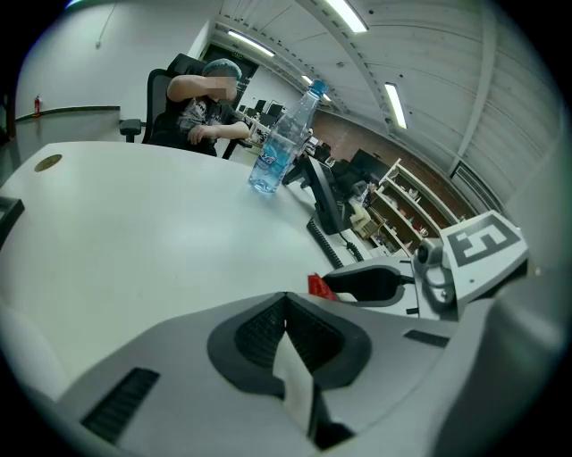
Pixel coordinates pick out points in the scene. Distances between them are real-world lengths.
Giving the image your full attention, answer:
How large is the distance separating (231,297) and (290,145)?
241mm

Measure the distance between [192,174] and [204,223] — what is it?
114mm

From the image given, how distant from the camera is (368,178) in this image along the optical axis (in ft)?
10.299

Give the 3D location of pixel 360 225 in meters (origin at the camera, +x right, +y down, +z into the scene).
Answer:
(1.601, -0.048, 2.617)

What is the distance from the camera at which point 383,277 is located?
12.9cm

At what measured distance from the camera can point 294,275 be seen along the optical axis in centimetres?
16.7

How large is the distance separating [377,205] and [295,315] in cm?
407.3

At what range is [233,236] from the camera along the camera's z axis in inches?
6.34

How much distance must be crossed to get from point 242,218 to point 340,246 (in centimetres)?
21.5

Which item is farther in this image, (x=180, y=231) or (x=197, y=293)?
(x=180, y=231)

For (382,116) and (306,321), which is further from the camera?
(382,116)

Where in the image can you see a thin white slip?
(294,379)

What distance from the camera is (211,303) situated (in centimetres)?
9.8

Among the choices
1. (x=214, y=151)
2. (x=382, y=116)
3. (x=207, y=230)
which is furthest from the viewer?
(x=382, y=116)

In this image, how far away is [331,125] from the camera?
163.79 inches

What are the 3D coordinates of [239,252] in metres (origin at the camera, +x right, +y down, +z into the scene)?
(-0.052, 0.028, 0.150)

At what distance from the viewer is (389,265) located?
13.0 cm

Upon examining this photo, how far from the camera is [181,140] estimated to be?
467mm
